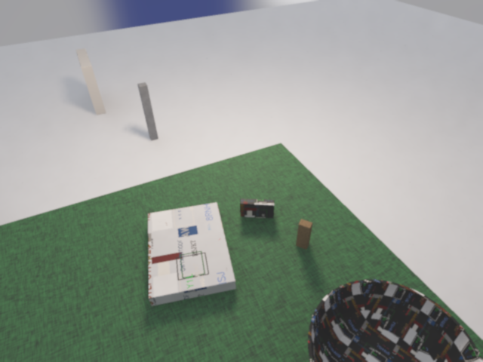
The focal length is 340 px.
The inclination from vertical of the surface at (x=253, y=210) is 0 degrees.
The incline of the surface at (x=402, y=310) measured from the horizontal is 59 degrees.
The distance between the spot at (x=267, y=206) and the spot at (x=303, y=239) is 4.0 inches.
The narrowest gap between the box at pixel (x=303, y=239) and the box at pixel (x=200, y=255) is 5.1 inches.
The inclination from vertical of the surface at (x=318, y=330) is 25 degrees.
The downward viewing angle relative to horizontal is 40 degrees.
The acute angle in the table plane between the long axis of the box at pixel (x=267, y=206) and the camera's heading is 85 degrees.
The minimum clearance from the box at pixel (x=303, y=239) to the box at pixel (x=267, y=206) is 2.9 inches.
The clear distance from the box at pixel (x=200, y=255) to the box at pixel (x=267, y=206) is 1.7 inches.
